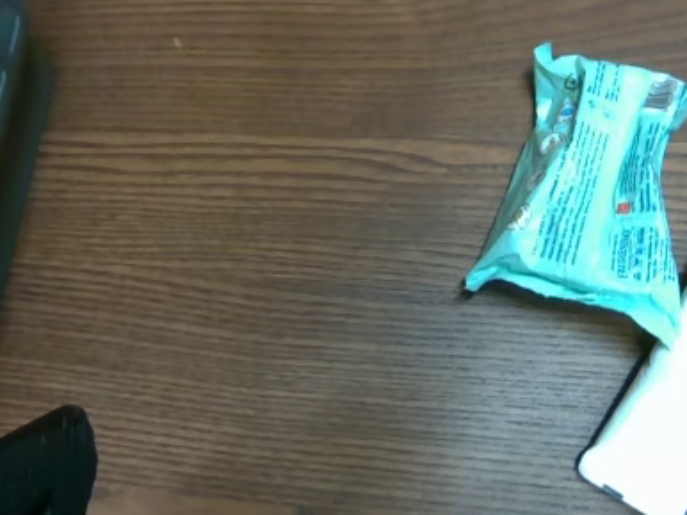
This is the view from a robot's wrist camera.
how far do the fingers have to go forward to get to the teal packet at <577, 245>
A. 0.125m B. 0.217m
A
How far left or right should I steer the arm to line up with the teal packet at <577, 245>?
A. right by 0.070m B. left by 0.070m
A
